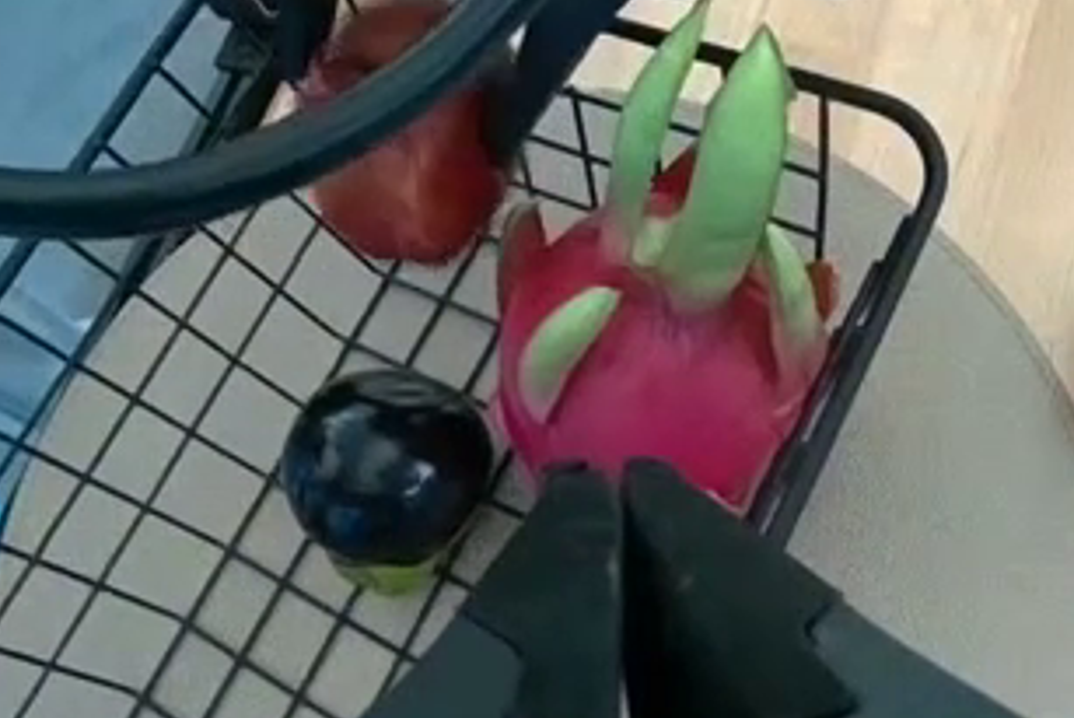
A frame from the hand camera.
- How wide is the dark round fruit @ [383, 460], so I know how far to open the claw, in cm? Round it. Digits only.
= 6
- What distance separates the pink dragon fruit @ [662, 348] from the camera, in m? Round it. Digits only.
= 0.27
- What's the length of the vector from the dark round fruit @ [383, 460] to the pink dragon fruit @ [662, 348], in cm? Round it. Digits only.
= 10
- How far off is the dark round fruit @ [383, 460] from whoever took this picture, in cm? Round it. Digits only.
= 33
